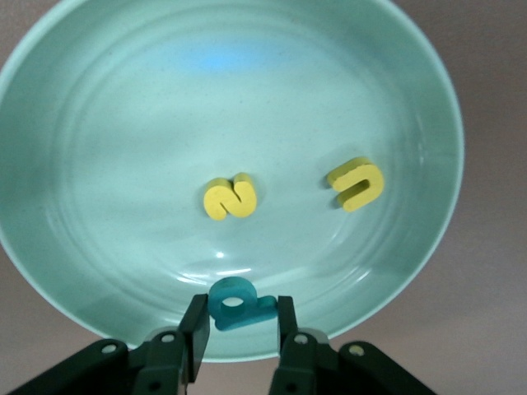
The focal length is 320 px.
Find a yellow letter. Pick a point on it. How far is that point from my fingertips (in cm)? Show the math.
Where the fingertips would meet: pixel (244, 314), depth ≈ 16.4 cm
Yellow letter: pixel (224, 197), depth ≈ 15.0 cm
Forward = object depth − fingertip depth = 15.0 − 16.4 = -1.4 cm
Right of the fingertips ≈ -0.9 cm
Down from the fingertips ≈ -6.0 cm
Straight-line distance = √(forward² + right² + down²) = √((-1.4)² + (-0.9)² + (-6.0)²) = 6.2 cm
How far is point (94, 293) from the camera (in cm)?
16.4
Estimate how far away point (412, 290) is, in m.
0.215
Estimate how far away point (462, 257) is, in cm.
20.3
